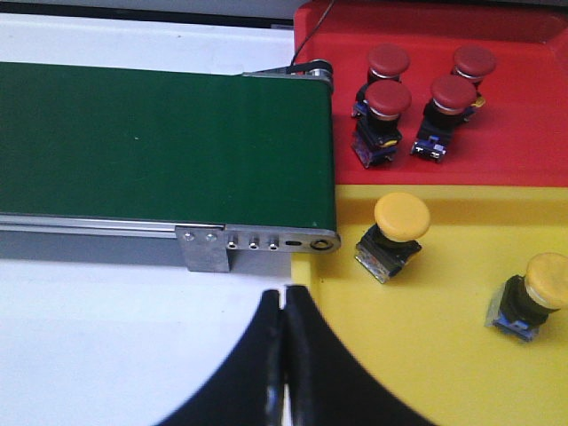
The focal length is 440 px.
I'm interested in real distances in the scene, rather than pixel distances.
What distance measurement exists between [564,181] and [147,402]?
389 millimetres

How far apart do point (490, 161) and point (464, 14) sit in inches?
7.62

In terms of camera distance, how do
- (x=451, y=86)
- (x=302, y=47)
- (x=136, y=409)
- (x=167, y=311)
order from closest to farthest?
(x=136, y=409), (x=167, y=311), (x=451, y=86), (x=302, y=47)

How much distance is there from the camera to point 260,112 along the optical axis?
35.4 cm

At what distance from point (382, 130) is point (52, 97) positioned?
0.273m

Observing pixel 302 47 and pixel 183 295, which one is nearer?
pixel 183 295

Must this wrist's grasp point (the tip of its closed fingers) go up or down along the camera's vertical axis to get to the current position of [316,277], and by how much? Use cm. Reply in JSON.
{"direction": "down", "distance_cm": 2.6}

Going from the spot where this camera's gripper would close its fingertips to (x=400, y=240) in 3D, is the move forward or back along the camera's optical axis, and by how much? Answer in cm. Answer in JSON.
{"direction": "forward", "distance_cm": 17.6}

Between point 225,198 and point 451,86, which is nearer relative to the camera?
point 225,198

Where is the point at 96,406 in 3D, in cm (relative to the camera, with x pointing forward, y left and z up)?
(29.7, 12.4, -13.7)

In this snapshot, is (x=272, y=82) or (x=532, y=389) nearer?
(x=532, y=389)

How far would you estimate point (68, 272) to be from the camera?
1.144 feet

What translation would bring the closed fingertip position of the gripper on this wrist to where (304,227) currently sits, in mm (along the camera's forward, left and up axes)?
(180, -13, 15)

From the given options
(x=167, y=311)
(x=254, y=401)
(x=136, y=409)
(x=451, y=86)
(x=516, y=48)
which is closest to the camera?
(x=254, y=401)

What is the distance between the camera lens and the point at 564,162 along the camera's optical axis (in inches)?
16.78

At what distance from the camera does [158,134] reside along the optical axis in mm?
337

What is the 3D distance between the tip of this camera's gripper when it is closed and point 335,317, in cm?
22.7

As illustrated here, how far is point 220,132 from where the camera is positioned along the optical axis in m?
0.341

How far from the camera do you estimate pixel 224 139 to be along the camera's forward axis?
1.106ft

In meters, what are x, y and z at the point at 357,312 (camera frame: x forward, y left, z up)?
(0.335, -0.058, -0.084)

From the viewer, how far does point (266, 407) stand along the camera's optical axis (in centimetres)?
6.5

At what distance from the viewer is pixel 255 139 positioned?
339mm

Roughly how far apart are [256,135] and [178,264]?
122mm

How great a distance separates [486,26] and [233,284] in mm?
422

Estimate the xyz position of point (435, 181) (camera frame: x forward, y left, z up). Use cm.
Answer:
(37.2, -13.1, 1.8)

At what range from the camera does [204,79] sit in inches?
14.60

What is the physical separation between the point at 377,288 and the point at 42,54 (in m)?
0.437
